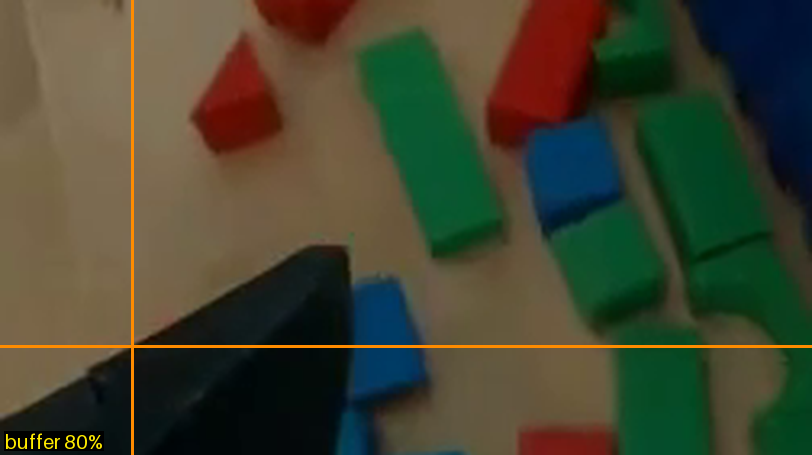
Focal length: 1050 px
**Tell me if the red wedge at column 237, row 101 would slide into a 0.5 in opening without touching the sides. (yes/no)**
no

